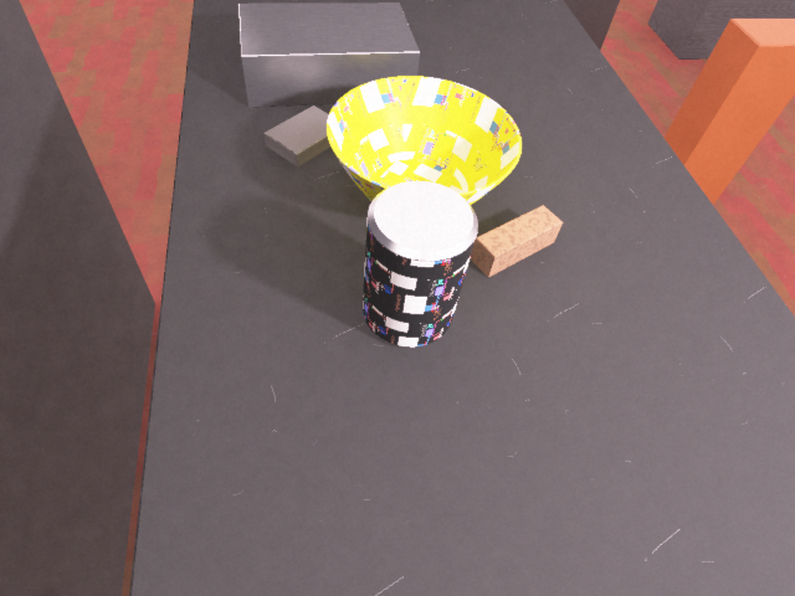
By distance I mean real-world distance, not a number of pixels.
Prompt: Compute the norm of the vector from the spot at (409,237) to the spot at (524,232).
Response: About 6.5 inches.

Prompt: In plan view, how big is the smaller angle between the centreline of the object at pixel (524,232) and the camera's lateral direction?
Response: About 35°.

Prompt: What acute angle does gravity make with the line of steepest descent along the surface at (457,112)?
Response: About 28°.

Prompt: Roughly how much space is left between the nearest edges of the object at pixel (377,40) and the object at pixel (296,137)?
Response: About 1.0 inches.

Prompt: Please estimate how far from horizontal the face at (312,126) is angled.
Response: About 0°.

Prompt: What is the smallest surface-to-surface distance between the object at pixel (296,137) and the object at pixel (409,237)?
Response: About 6.5 inches.

